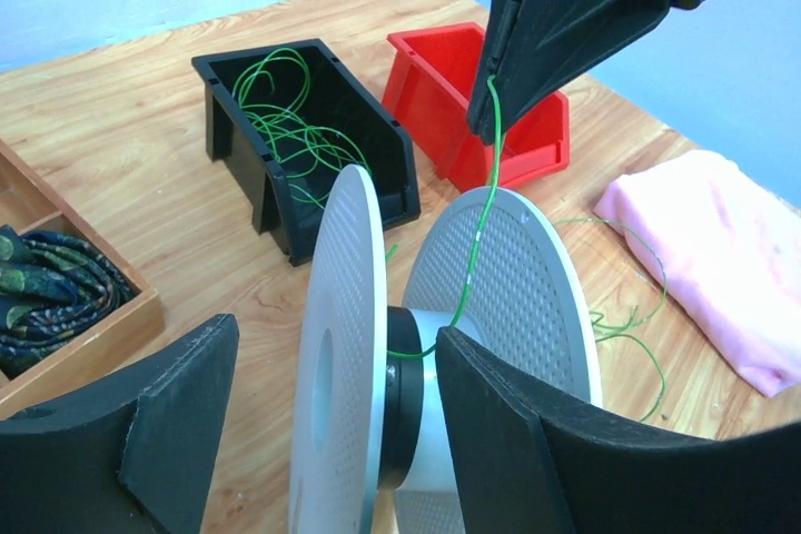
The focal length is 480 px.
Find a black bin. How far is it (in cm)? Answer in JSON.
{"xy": [278, 186], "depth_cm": 32.3}
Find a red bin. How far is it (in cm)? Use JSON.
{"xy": [432, 77], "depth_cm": 43.0}
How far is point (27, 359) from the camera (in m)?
0.25
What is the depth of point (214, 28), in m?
0.55
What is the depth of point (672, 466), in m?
0.04
